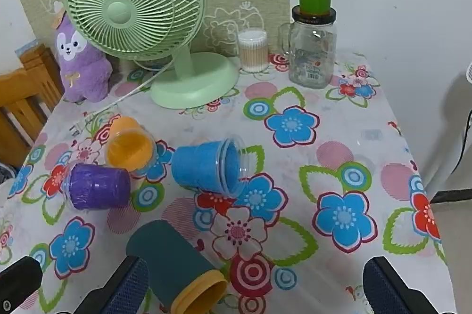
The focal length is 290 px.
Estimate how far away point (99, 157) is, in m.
0.45
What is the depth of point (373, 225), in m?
0.34
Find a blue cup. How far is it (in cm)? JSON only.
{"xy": [214, 165], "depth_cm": 33.5}
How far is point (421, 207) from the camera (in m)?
0.35
